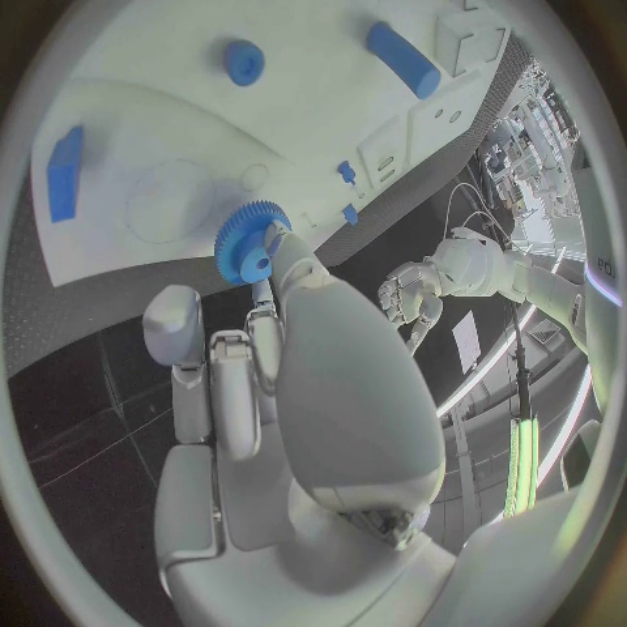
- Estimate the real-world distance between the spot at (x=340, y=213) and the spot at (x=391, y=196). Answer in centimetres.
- approx 15.6 cm
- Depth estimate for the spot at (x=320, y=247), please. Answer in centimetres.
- 38.8 cm or so.
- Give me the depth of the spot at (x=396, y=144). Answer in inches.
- About 6.1 in.
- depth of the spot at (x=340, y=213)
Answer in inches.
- Roughly 11.1 in from the viewpoint.
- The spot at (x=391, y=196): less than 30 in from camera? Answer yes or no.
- Yes
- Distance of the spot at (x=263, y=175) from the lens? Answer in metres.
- The spot at (x=263, y=175) sits about 0.123 m away.
